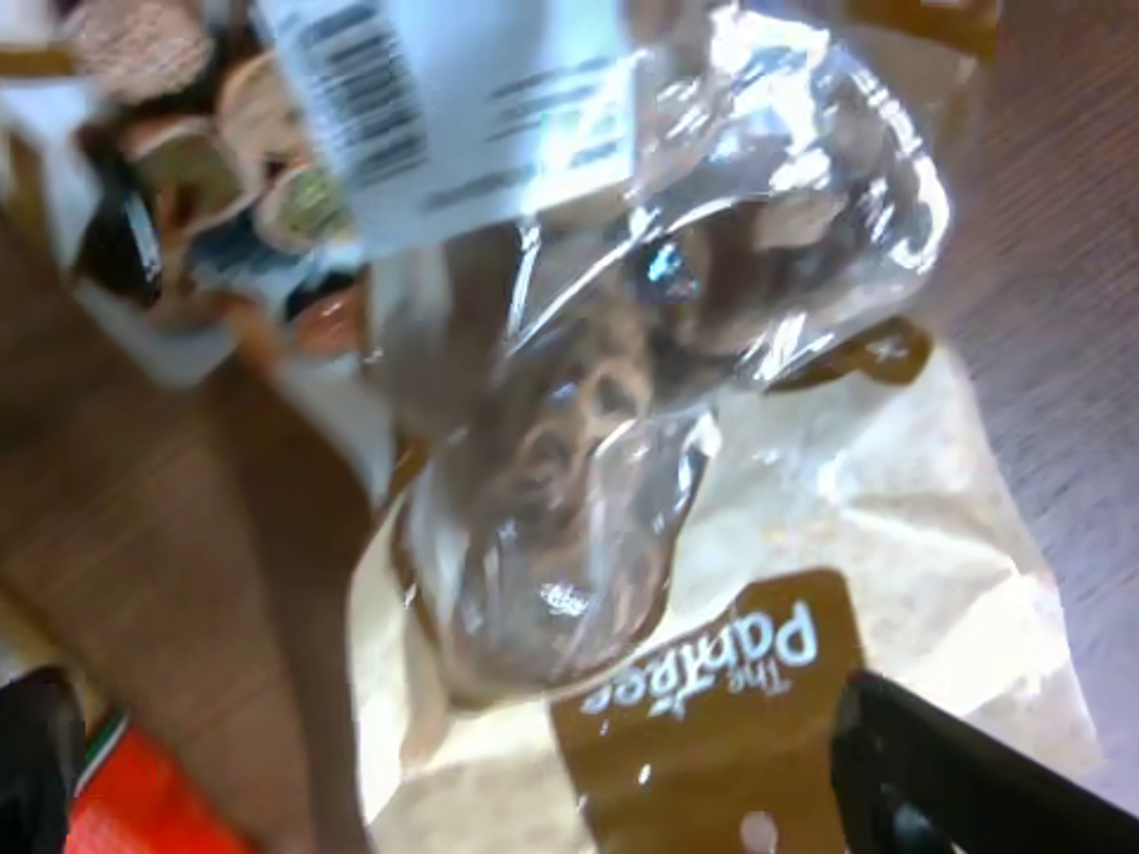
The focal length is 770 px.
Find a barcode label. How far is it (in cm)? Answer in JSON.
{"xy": [421, 98], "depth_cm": 10.9}
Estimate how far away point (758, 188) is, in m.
0.12
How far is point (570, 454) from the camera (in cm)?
12.3
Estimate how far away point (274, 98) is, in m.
0.11
